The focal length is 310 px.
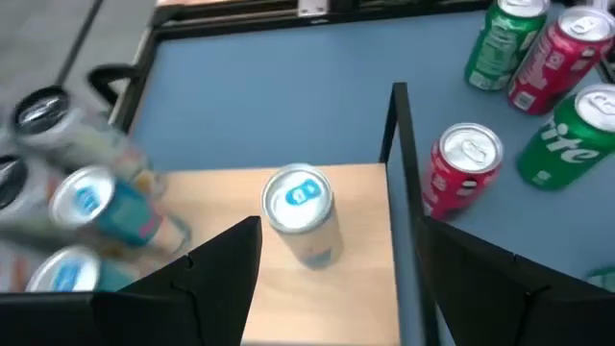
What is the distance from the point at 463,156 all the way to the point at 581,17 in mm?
227

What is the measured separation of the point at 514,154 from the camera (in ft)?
1.323

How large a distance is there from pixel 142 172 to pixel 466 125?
1.132 ft

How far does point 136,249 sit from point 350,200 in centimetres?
22.7

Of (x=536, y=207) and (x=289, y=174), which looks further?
(x=536, y=207)

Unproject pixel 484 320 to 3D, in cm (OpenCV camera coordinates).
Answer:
(4.0, 3.3, 7.1)

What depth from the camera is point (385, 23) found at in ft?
1.852

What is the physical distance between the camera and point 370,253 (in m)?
0.340

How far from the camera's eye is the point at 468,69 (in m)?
0.449

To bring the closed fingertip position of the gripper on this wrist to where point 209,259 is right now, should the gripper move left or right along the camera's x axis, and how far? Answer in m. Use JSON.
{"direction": "left", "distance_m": 0.033}

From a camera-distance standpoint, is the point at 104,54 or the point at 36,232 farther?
the point at 104,54

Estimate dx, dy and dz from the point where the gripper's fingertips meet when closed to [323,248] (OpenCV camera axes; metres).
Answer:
(0.002, 0.044, 0.160)

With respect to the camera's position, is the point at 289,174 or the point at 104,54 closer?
the point at 289,174

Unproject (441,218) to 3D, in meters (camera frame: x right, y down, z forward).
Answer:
(0.153, 0.049, 0.359)

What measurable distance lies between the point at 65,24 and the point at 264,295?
2.880 m

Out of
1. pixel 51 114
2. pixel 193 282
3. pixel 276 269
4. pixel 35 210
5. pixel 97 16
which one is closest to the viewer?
pixel 193 282

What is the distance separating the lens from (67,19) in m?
2.286

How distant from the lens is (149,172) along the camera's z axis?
36.3 cm

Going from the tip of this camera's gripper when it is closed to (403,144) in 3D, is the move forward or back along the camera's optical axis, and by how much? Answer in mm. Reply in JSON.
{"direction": "forward", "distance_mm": 116}

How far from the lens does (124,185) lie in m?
0.259

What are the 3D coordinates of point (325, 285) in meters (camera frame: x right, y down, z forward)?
(0.017, 0.117, 0.330)

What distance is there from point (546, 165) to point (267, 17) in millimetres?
515

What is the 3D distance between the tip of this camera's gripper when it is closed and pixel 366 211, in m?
0.259

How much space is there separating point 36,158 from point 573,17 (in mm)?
545

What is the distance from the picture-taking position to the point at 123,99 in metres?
0.550

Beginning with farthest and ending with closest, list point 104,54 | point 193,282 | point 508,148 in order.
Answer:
point 104,54 > point 508,148 > point 193,282

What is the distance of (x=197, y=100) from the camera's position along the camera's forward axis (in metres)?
0.531
